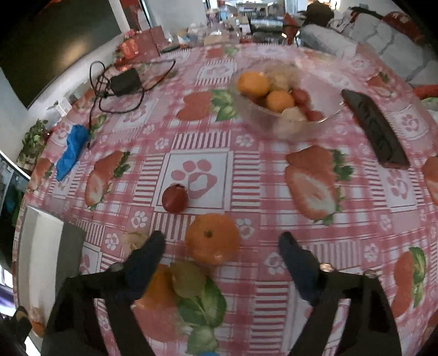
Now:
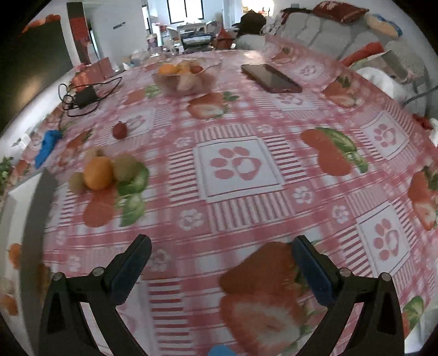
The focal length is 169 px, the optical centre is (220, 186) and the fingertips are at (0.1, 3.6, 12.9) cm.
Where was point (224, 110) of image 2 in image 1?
[336, 203]
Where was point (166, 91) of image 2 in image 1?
[250, 124]
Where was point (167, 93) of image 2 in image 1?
[252, 127]
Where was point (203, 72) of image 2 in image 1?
[322, 121]
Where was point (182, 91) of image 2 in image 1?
[279, 136]
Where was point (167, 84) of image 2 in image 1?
[255, 116]
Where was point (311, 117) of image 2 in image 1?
[410, 228]
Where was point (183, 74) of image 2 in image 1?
[286, 114]
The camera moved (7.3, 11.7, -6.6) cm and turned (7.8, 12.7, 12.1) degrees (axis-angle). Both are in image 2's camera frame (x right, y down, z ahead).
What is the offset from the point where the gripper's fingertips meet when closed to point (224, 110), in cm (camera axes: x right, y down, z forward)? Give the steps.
Same point in image 1: (336, 203)
Lens distortion: large, but it has little effect on this depth
Corrected for the turn = (336, 203) rotated by (-7.8, -12.7, -12.1) degrees = (292, 205)
Disparity in y = 205 - 110 = 95 px
Pixels from centre = 205 - 186 = 19 px
Depth = (focal length × move down - pixels from centre × move ahead) / disparity = (169 × 11.7 - 19 × (-6.6)) / 95 = (1977.3 - (-125.4)) / 95 = 2102.7 / 95 = 22.1 cm
Right of the camera ≈ 0.5 cm
Down from the camera ≈ -10.7 cm
Offset = (right, down, depth) - fingertips = (0.5, -10.7, 22.1) - (0.1, 3.6, 12.9) = (0.4, -14.3, 9.2) cm
Between the fingers? no
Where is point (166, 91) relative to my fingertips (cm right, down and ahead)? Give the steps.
Same point in image 1: (250, 124)
Lens distortion: too large to triangulate
Depth ≈ 23.9 cm
Right of the camera ≈ -9.1 cm
Down from the camera ≈ -16.0 cm
Offset = (right, down, depth) - fingertips = (-9.1, -16.0, 23.9) - (0.1, 3.6, 12.9) = (-9.2, -19.6, 11.0) cm
Between the fingers? no
